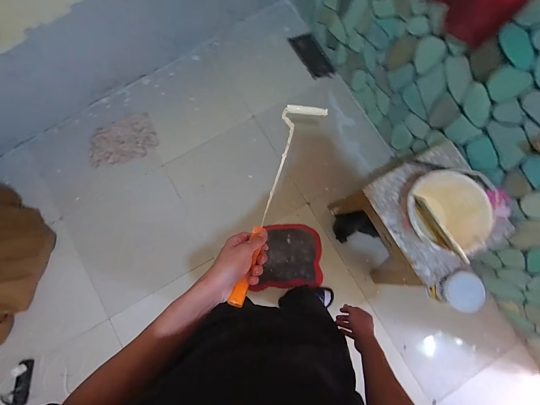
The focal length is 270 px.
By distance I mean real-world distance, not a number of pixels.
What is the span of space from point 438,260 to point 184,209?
1272mm

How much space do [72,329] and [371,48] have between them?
2.129 meters

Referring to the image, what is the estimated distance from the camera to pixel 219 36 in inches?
63.75

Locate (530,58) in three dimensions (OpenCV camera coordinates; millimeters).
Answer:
(736, -408, 767)

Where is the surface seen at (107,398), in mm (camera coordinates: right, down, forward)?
(-195, 235, 325)

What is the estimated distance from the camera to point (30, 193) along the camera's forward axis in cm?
148.9

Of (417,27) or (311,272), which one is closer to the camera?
(417,27)

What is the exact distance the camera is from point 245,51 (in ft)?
5.461

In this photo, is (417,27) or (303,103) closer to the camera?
(417,27)

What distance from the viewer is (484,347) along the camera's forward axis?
1.457m

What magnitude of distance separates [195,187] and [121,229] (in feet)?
1.530

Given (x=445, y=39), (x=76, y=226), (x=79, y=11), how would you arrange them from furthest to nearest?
(x=76, y=226)
(x=79, y=11)
(x=445, y=39)

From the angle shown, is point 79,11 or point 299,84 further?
point 299,84

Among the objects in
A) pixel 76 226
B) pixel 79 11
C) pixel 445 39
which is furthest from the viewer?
pixel 76 226

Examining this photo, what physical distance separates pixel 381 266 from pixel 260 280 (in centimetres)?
65.2

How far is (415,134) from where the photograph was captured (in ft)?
4.412

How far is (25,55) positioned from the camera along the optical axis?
1.255 meters

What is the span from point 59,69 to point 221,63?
833mm

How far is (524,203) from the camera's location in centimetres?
104.0

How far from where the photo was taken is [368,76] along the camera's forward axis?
4.607ft

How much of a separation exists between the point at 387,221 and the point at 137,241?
129.8 centimetres

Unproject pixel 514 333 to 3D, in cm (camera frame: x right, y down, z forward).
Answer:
(126.1, 67.3, 139.8)

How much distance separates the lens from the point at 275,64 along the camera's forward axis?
1.688 m
